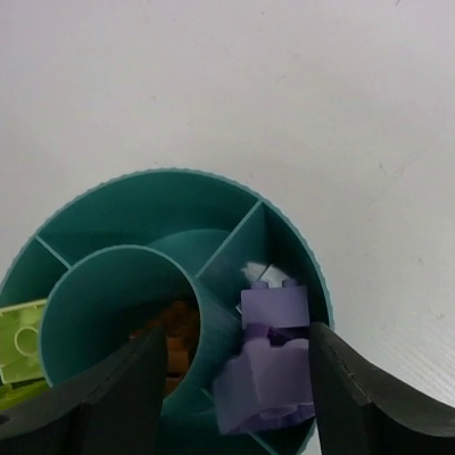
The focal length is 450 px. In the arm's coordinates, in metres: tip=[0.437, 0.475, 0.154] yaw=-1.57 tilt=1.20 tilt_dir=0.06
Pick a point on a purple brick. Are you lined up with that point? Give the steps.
Purple brick: at (278, 307)
Spot straight below the gripper: (243, 339)
Error right in the image ~ 0.010 m
Error up in the image ~ 0.016 m
Image right, in the arm's axes = (cos(yaw), sin(yaw)) = (cos(-1.57), sin(-1.57)) = (0.001, -1.000)
Image up, in the arm's axes = (-sin(yaw), cos(yaw)) = (1.000, 0.001)
Move = error right * image right + error up * image up = 0.010 * (0.001, -1.000) + 0.016 * (1.000, 0.001) = (0.016, -0.010) m
New position = tip + move = (0.437, 0.475) + (0.016, -0.010) = (0.453, 0.465) m
Length of the move = sqrt(0.016**2 + (-0.010)**2) = 0.019 m
Lined up (within 0.02 m)? 0.019 < 0.02, so yes
